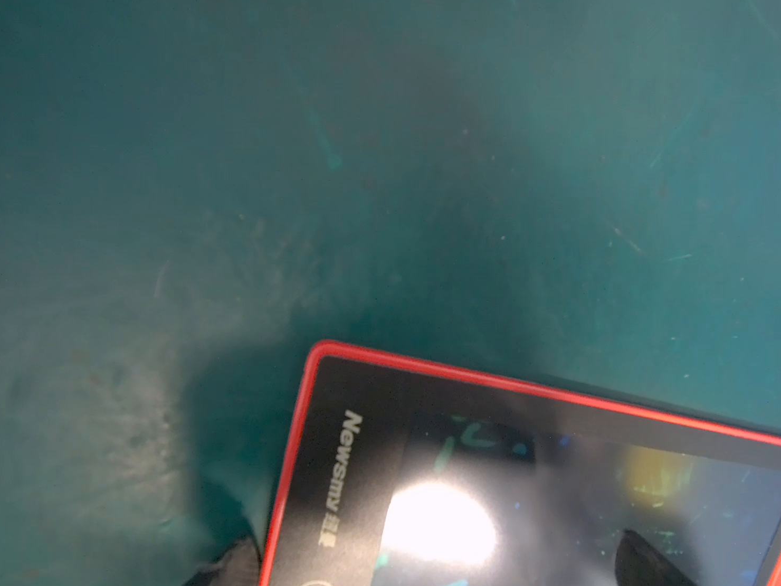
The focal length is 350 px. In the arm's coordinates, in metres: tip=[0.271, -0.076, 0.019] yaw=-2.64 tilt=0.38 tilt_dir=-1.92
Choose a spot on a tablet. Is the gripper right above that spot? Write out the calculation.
Tablet: at (467, 488)
Going straight down, the gripper lands at: (431, 515)
Error right in the image ≈ 0.011 m
Error up in the image ≈ 0.007 m
Image right, in the arm's axes = (cos(yaw), sin(yaw)) = (cos(-2.64), sin(-2.64)) = (-0.877, -0.481)
Image up, in the arm's axes = (-sin(yaw), cos(yaw)) = (0.481, -0.877)
Move = error right × image right + error up × image up = 0.011 × (-0.877, -0.481) + 0.007 × (0.481, -0.877) = (-0.006, -0.011) m
New position = tip + move = (0.271, -0.076) + (-0.006, -0.011) = (0.265, -0.087) m
Distance to move = √((-0.006)² + (-0.011)²) = 0.013 m
Lined up (within 0.02 m)? 0.013 < 0.02, so yes
